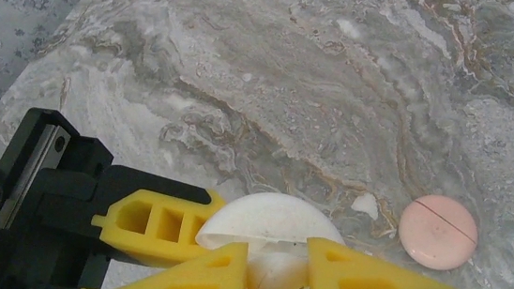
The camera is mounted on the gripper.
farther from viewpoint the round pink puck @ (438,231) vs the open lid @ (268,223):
The round pink puck
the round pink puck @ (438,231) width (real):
50 mm
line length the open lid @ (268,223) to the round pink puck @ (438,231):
182 mm
